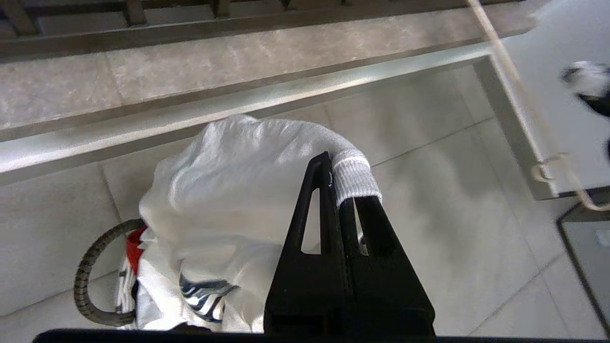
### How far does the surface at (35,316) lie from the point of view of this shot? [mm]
Estimated at 588 mm.

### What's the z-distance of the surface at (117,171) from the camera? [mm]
Around 691 mm.

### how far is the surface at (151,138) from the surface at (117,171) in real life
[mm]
107 mm

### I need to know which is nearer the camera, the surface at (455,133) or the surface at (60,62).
It looks like the surface at (60,62) is nearer.

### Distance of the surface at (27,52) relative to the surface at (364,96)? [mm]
My estimate is 815 mm.

